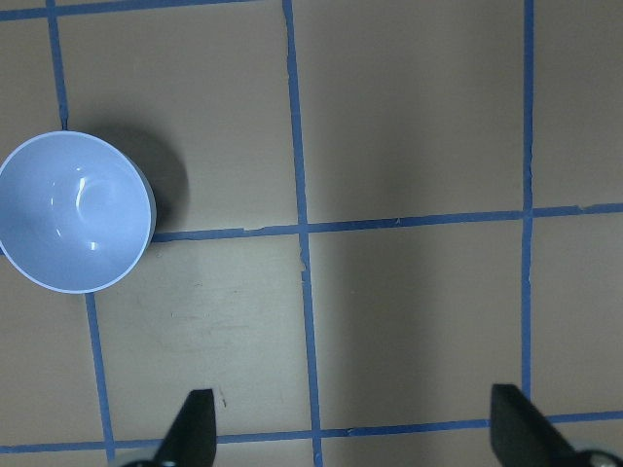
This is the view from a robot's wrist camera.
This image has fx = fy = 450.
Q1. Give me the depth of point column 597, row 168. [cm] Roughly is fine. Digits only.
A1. 48

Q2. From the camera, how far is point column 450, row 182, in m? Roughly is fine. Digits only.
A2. 0.48

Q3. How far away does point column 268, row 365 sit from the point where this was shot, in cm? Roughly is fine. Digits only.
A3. 51

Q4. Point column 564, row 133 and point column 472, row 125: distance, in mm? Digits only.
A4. 97

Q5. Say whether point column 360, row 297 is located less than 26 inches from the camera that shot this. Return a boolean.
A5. True

